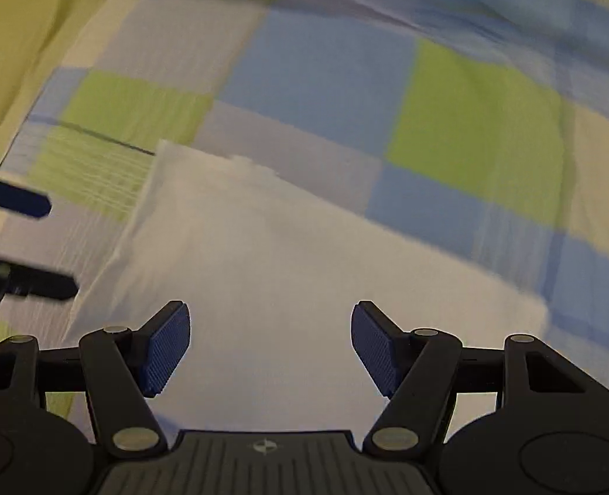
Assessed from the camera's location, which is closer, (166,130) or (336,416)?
(336,416)

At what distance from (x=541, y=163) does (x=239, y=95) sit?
292 millimetres

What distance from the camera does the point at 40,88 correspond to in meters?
0.419

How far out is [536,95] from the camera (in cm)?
37.2

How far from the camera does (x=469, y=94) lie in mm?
377

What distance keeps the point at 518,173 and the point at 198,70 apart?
323 mm

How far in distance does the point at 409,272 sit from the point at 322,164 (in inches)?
4.62

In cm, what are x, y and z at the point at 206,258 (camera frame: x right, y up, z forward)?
(-8.0, -0.9, 35.3)

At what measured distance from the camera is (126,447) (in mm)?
51

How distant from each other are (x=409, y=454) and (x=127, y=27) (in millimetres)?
514

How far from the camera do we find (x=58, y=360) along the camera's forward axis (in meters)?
0.086

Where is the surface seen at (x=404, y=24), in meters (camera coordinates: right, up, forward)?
(0.107, 0.226, 0.398)

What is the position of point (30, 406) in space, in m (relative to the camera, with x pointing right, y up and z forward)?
(-0.042, -0.026, 0.056)

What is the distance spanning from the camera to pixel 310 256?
352 millimetres

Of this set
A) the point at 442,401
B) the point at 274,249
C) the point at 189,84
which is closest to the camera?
the point at 442,401

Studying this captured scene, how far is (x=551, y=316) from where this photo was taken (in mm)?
326

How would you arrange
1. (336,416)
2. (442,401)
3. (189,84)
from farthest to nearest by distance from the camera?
1. (189,84)
2. (336,416)
3. (442,401)

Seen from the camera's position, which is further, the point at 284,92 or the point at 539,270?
the point at 284,92

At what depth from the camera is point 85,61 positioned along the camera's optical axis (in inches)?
16.45

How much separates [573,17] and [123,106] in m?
0.470

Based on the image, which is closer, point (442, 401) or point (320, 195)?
point (442, 401)

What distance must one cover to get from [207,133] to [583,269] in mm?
365

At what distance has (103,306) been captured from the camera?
0.347 m
